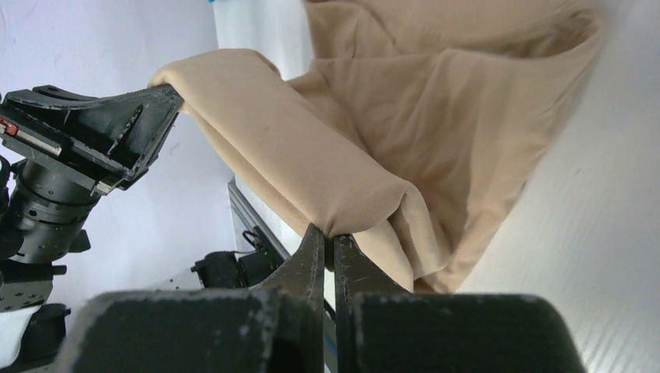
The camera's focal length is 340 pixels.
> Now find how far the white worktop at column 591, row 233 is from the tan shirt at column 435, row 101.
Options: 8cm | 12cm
12cm
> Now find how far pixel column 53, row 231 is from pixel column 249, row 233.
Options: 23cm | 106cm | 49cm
49cm
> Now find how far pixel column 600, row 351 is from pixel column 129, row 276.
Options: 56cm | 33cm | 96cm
96cm
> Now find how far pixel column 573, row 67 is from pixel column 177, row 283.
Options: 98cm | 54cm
98cm
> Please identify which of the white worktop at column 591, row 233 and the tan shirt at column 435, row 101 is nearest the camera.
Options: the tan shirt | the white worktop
the white worktop
